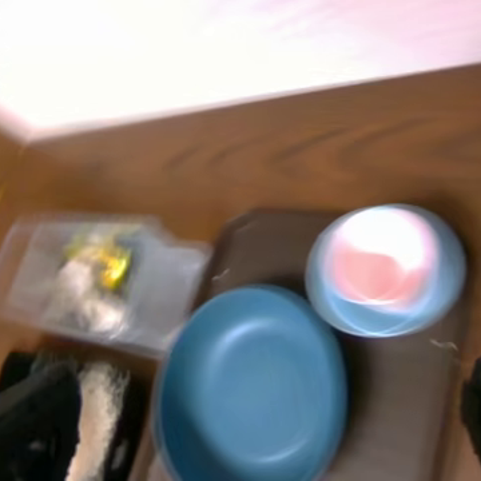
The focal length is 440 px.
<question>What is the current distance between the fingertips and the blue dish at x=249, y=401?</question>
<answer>37.3 cm</answer>
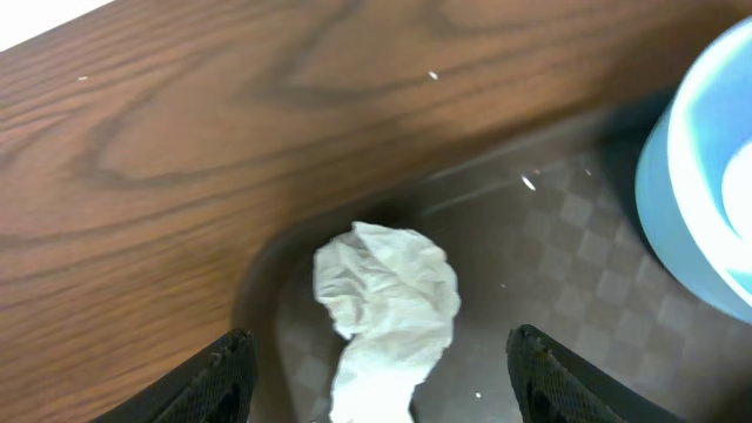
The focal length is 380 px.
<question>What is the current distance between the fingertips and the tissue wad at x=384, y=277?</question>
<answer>5.2 cm</answer>
